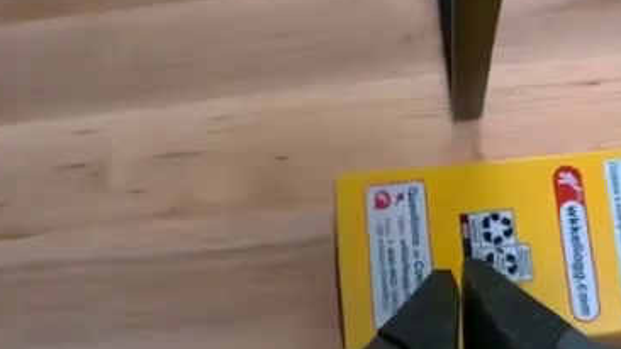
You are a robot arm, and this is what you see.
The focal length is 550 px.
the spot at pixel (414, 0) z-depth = 21 centimeters.
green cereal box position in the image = Green cereal box not found.
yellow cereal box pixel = (620, 227)
